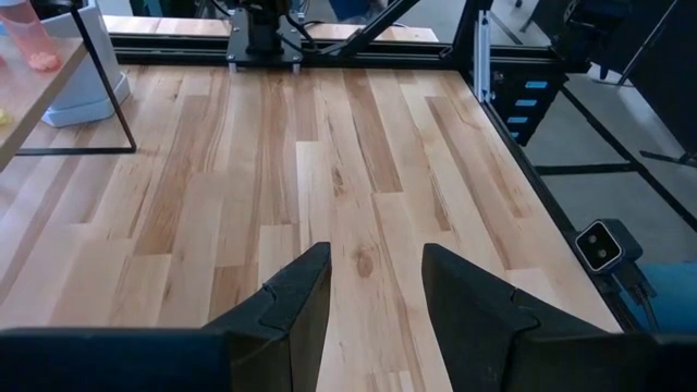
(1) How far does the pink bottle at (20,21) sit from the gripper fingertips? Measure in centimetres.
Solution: Around 35.8 centimetres to the pink bottle at (20,21).
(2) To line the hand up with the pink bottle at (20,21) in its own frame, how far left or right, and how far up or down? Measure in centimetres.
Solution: You'd move 27.3 centimetres left and 9.3 centimetres up.
